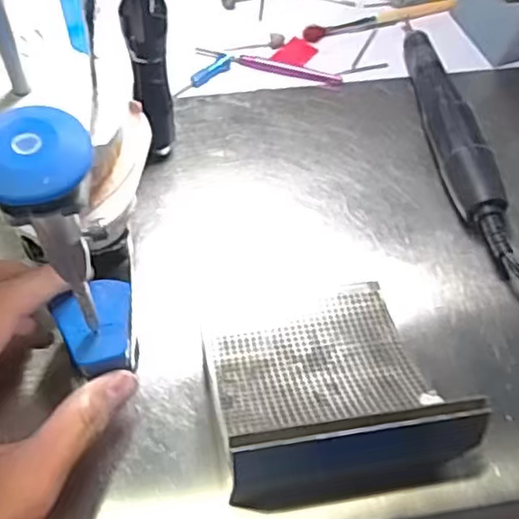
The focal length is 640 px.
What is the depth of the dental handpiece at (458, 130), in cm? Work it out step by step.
Edges: (415, 30), (500, 257)
Real span: about 14.7 cm
Span in pixels = sqrt((500 - 415)^2 + (257 - 30)^2) = 242 px
Depth = focal length * real span / span in pixels = 640 * 14.7 / 242 = 38.9 cm
